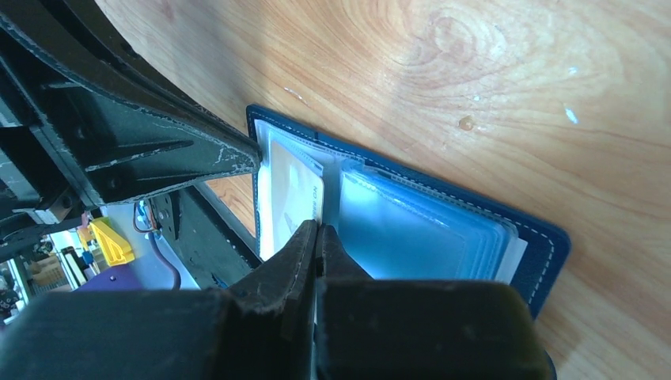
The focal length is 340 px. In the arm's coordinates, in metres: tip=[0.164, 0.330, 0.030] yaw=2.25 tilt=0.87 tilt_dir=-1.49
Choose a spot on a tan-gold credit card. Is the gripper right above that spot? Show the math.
Tan-gold credit card: at (297, 182)
Going straight down, the gripper lands at: (345, 215)
Offset right in the picture ≈ -0.023 m
Offset up in the picture ≈ 0.013 m
Picture right, in the arm's axes = (cos(yaw), sin(yaw)) = (cos(2.25), sin(2.25)) = (-0.628, 0.778)
Picture up, in the arm's axes = (-sin(yaw), cos(yaw)) = (-0.778, -0.628)
Move = offset right * picture right + offset up * picture up = -0.023 * (-0.628, 0.778) + 0.013 * (-0.778, -0.628) = (0.004, -0.026) m
Target = tip + move = (0.164, 0.330) + (0.004, -0.026) = (0.168, 0.304) m
Distance to move = sqrt(0.004^2 + (-0.026)^2) = 0.026 m
Lined up (within 0.02 m)? 0.026 >= 0.02, so no
